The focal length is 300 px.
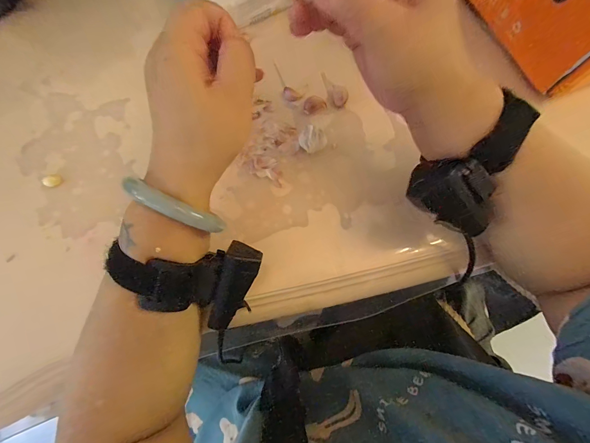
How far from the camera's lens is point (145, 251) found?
19.7 centimetres

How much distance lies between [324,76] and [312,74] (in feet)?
0.05

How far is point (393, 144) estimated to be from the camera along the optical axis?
315 mm

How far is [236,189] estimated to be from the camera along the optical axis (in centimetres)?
30.4

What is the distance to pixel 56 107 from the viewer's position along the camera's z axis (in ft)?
1.09

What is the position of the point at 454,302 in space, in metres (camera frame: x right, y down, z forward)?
(0.332, 0.168, 0.616)

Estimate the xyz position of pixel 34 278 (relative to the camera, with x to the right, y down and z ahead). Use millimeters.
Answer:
(-249, 54, 284)

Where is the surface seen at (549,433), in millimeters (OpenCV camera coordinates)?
(173, 144, 201)

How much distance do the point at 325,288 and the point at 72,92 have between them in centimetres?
35.9

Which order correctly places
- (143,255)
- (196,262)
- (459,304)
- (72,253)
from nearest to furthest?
(143,255)
(196,262)
(72,253)
(459,304)

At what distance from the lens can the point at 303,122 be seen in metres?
0.33

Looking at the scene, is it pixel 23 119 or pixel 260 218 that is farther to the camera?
pixel 23 119

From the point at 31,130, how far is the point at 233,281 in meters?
0.29

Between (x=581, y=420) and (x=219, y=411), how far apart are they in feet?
1.51

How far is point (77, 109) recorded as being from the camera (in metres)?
0.33

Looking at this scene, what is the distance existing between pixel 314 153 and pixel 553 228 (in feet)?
0.73

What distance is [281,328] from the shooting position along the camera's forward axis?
478 millimetres

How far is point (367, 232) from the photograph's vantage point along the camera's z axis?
0.968 feet

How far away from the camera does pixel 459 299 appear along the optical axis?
0.62m

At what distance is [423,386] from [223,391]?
1.058 ft

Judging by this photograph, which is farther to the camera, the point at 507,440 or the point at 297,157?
the point at 297,157

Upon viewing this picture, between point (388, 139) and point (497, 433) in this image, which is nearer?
point (497, 433)

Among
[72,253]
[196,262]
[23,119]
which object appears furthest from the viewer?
[23,119]
